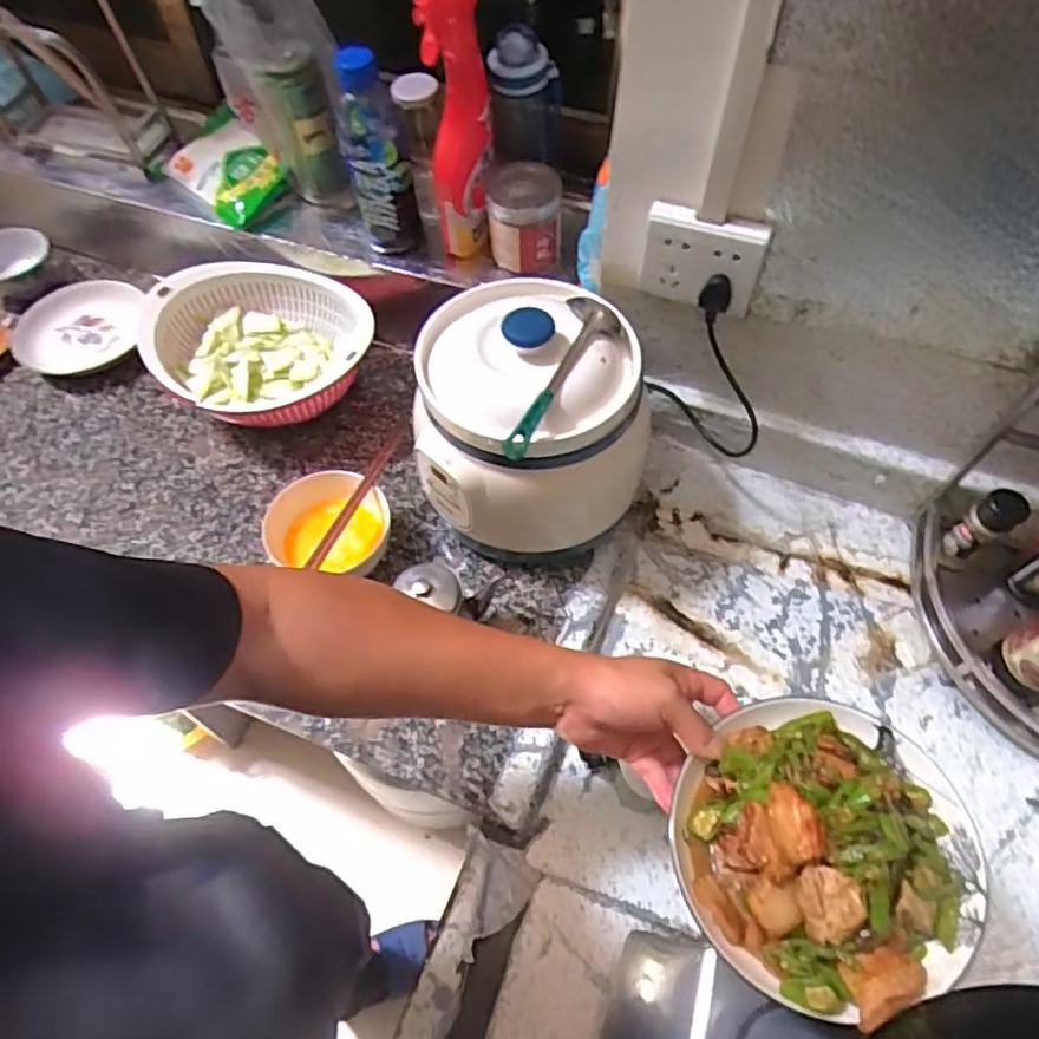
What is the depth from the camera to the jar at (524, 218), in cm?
80.6
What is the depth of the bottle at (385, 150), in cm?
78.5
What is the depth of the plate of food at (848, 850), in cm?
43.2
